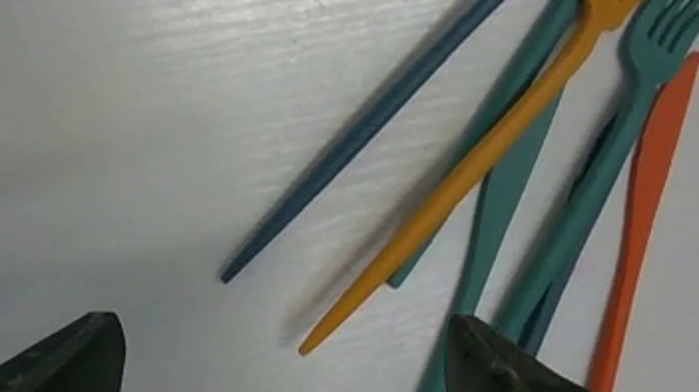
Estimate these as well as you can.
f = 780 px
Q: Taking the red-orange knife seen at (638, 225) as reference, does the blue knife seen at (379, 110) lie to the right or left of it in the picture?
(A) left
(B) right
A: (A) left
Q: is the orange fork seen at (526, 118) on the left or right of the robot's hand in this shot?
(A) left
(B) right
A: (B) right
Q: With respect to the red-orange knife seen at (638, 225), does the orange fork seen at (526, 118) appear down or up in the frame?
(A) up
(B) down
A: (A) up
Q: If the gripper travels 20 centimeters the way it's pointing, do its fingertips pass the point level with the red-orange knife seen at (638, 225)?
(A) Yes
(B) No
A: (A) Yes
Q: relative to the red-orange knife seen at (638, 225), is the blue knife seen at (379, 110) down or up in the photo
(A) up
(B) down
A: (A) up
